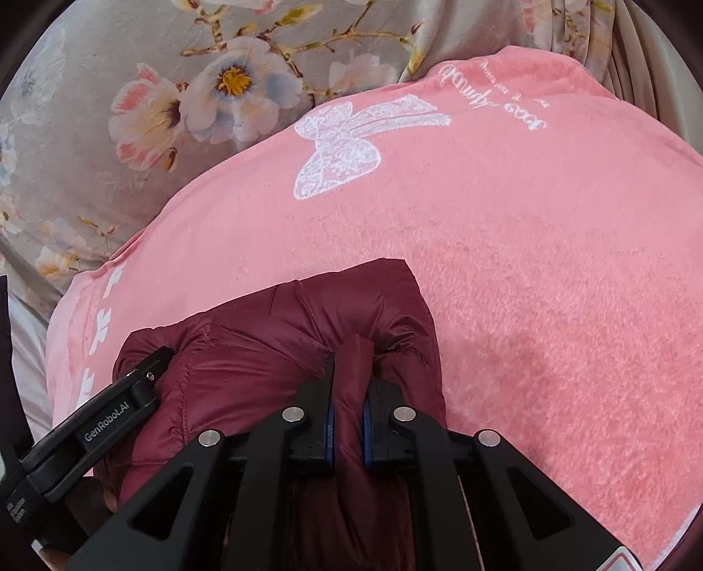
Along the camera's viewing axis, the point at (287, 396) is 11.3 centimeters out.
Along the camera's viewing axis, the jacket @ (264, 352) is 12.5 centimeters out.
Along the camera's viewing axis, the pink blanket @ (527, 264) is 13.6 centimeters out.
Along the camera's viewing axis, the point at (408, 141) is 25.7 centimeters out.
Along the camera's viewing axis, the point at (319, 354) is 12.5 centimeters out.
Along the camera's viewing axis, the point at (283, 348) is 12.6 centimeters out.
